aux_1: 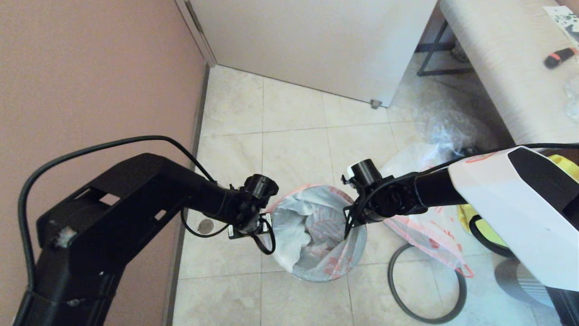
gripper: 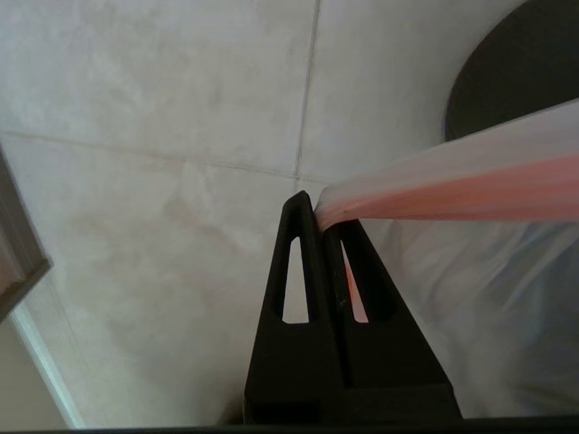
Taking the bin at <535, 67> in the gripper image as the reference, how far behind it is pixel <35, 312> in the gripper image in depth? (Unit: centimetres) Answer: 30.4
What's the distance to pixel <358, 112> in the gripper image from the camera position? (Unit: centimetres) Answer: 31.9
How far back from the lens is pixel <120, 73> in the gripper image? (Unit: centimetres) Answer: 34.2
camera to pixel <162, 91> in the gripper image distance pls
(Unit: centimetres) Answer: 34.2
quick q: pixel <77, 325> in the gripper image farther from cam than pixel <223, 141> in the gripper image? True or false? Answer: True
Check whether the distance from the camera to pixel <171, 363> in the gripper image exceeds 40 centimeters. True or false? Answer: True
